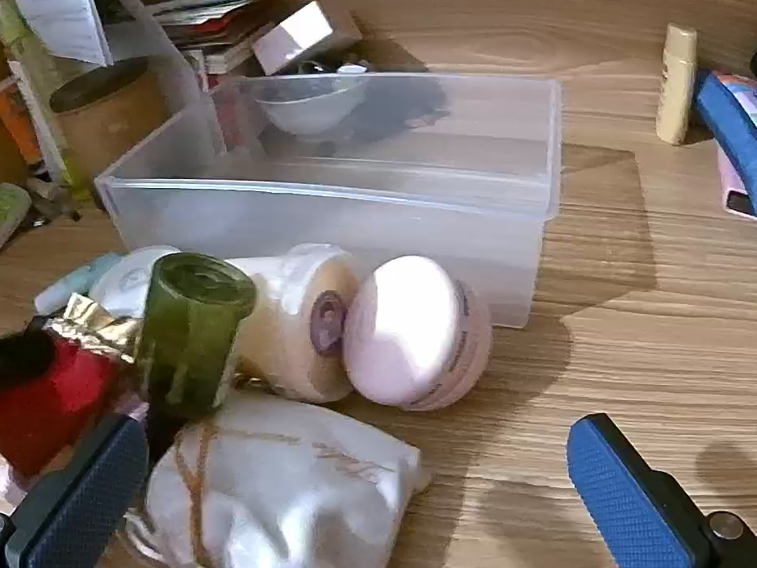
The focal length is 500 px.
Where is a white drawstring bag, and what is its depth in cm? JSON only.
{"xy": [284, 519], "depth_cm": 14.2}
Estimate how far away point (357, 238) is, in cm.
23.6
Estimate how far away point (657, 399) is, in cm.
19.4
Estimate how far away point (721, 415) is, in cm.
17.9
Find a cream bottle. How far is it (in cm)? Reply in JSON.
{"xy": [679, 83], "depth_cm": 31.2}
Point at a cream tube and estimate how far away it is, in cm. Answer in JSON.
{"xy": [296, 329], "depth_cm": 18.6}
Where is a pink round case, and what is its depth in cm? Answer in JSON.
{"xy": [413, 333], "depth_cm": 18.6}
